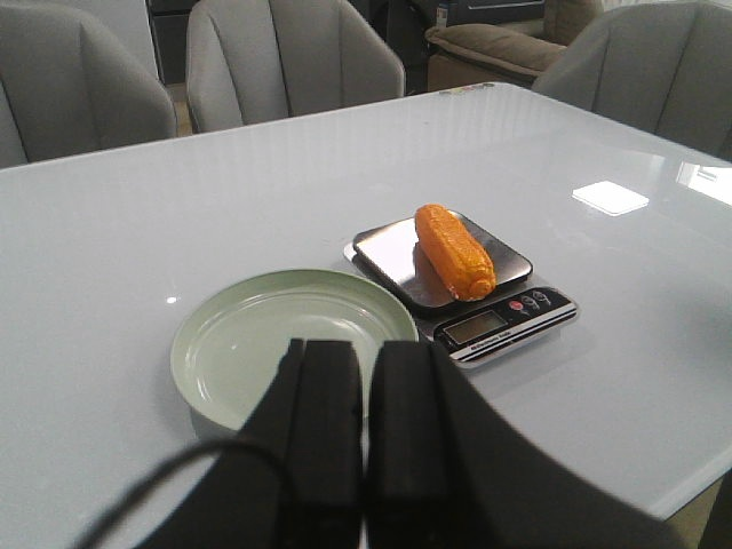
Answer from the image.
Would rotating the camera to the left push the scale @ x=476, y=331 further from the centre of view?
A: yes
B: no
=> A
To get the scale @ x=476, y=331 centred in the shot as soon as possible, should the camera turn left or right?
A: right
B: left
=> A
